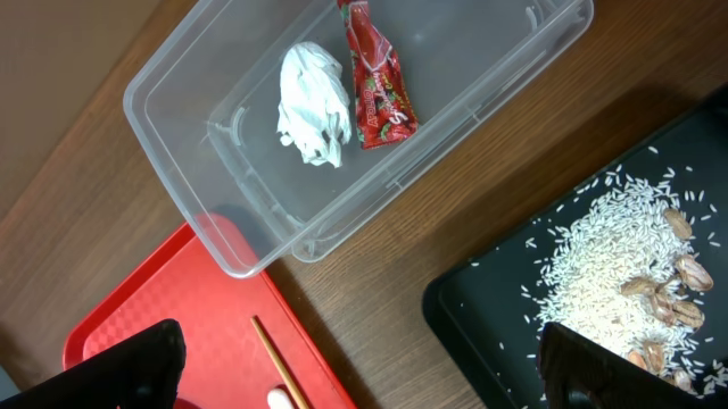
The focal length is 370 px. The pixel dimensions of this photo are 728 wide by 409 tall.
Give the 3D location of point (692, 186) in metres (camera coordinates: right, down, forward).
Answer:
(0.237, -0.012, 0.261)

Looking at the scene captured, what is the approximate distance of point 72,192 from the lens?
448mm

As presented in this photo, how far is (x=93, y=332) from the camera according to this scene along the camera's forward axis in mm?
432

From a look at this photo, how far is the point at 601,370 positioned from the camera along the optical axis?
2.78 inches

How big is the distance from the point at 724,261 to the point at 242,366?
0.409 m

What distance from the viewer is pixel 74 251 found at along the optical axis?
447mm

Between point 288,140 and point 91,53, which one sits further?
point 91,53

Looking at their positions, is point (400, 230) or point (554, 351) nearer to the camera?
point (554, 351)

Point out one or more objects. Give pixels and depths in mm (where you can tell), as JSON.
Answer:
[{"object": "white tissue", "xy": [313, 102], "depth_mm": 317}, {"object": "clear tub", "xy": [181, 114]}, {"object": "black tray", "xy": [478, 307], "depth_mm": 305}, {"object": "red wrapper", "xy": [375, 74], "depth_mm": 315}, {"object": "food scraps", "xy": [615, 256], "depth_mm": 275}]

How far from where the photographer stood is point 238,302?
0.372 m

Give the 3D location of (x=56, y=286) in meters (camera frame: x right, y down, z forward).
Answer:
(-0.380, 0.105, 0.456)

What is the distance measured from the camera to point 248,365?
369mm

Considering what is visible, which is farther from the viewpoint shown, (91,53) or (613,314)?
(91,53)

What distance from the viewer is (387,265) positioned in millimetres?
330

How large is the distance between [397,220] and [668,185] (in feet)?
0.665

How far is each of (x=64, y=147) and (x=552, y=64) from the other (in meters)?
0.545

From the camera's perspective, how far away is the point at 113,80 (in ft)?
1.405

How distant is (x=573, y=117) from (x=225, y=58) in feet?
0.961
